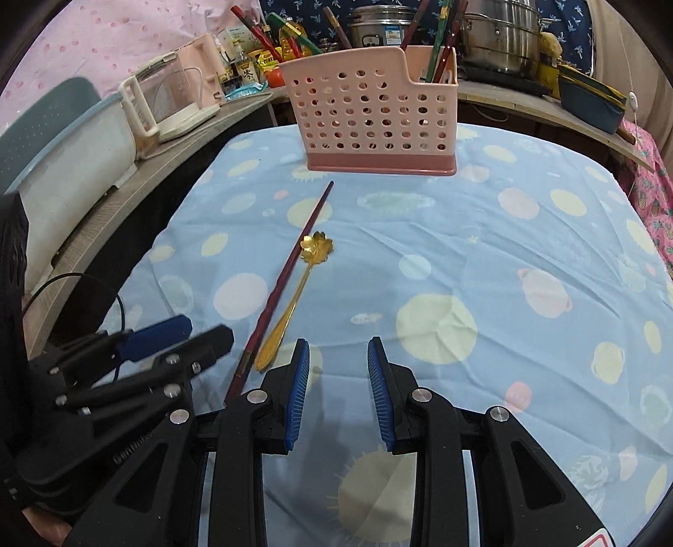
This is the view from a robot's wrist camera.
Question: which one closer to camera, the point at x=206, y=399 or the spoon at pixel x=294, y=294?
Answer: The point at x=206, y=399.

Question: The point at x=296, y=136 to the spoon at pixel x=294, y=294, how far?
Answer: Approximately 14 inches.

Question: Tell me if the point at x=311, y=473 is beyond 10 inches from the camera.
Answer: No.

